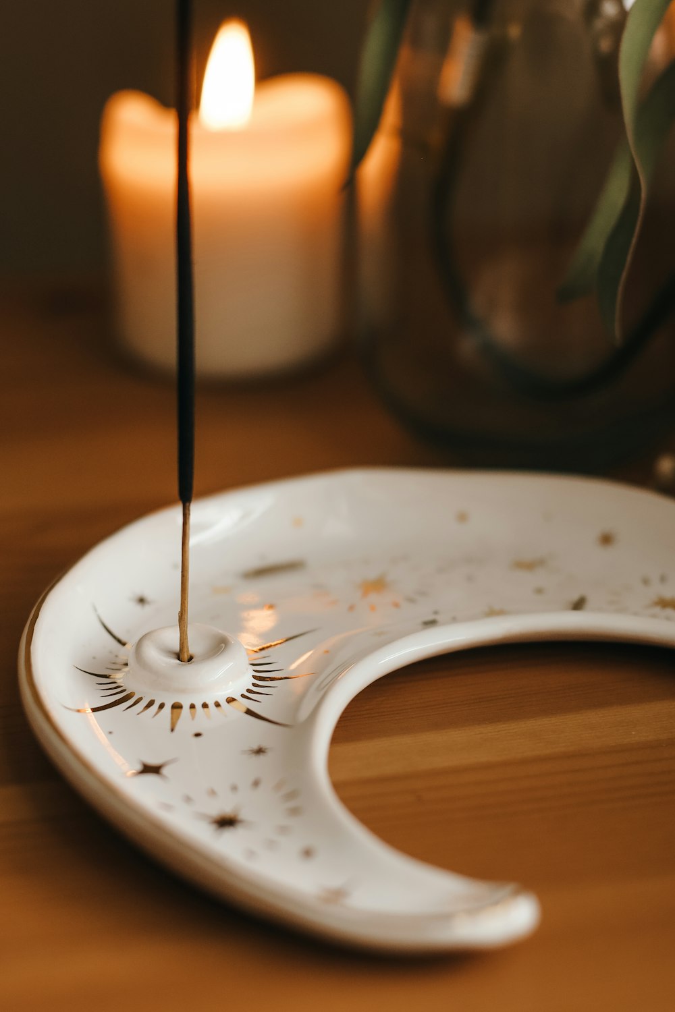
Is it the case that point <478, 383> is closer to the camera than point <549, 599>? Write 1 for yes and 0 for no.

0

Looking at this photo, is the candle at <233, 216> farther from the camera than point <144, 733>? Write 1 for yes and 0 for no.

1

What's the camera depth reading for the candle flame, in cm?

45.3

Can you tell how far point <322, 382> is from the camera, in cm?

48.5

Judging from the image, how far is the candle flame at <229, 79> from the candle at <233, 216>, in cm?

3.7

